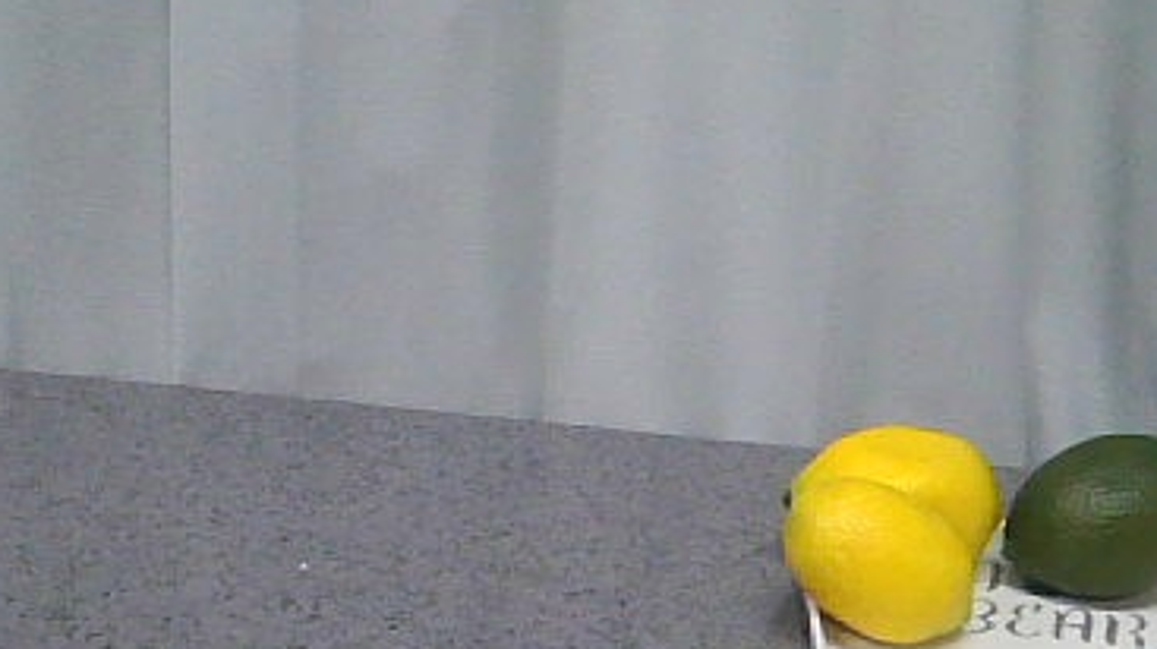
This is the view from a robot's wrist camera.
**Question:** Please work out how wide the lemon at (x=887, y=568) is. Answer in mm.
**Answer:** Around 54 mm.

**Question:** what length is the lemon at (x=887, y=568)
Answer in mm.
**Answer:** Around 76 mm.

